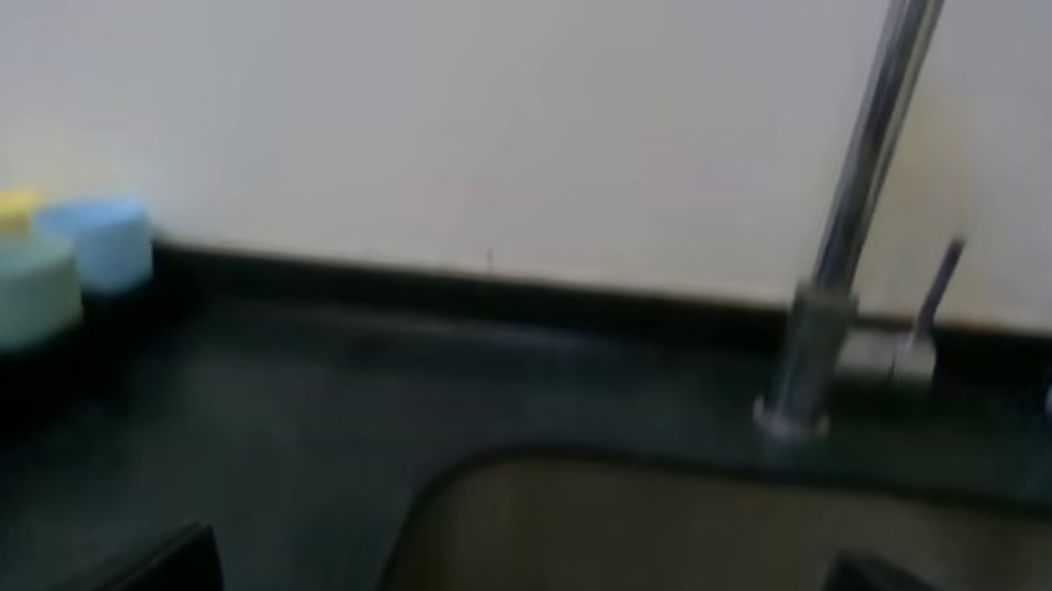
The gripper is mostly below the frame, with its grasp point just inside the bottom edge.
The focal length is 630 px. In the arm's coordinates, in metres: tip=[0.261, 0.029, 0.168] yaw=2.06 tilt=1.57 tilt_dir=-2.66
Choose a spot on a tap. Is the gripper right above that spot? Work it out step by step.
Tap: pixel (852, 227)
Where the gripper would land: below the image
Offset right in the image ≈ 0.181 m
Offset up in the image ≈ 0.271 m
Image right, in the arm's axes = (cos(yaw), sin(yaw)) = (cos(2.06), sin(2.06)) = (-0.470, 0.883)
Image up, in the arm's axes = (-sin(yaw), cos(yaw)) = (-0.883, -0.470)
Move = offset right × image right + offset up × image up = 0.181 × (-0.470, 0.883) + 0.271 × (-0.883, -0.470) = (-0.324, 0.032) m
Target = tip + move = (0.261, 0.029) + (-0.324, 0.032) = (-0.063, 0.061) m
Distance to move = √((-0.324)² + 0.032²) = 0.326 m
Lined up (within 0.02 m)? 0.326 ≥ 0.02, so no
